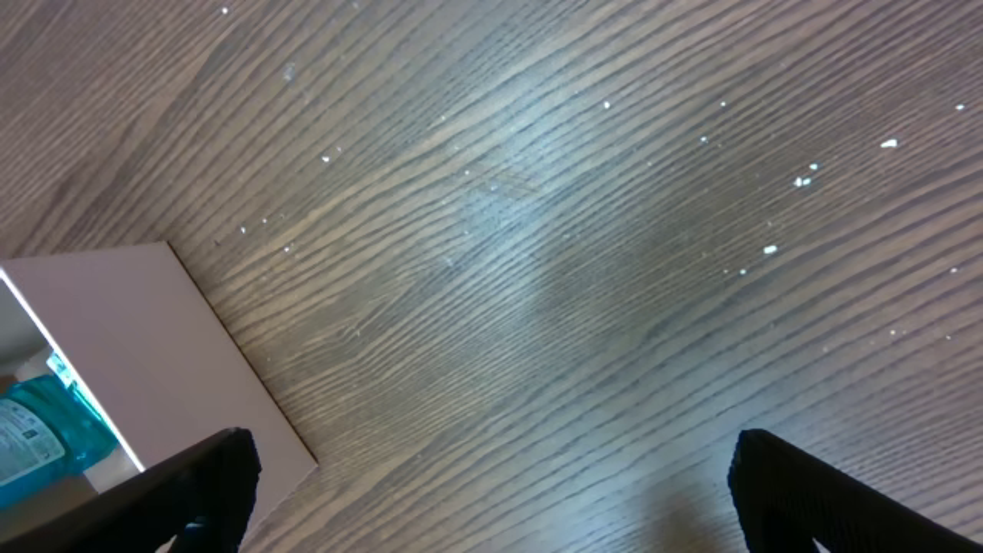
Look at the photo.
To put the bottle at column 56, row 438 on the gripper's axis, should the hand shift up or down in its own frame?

Down

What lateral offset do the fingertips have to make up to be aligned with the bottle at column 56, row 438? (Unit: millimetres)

Left: 290 mm

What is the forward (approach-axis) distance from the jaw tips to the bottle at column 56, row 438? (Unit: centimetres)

Around 18.1 cm

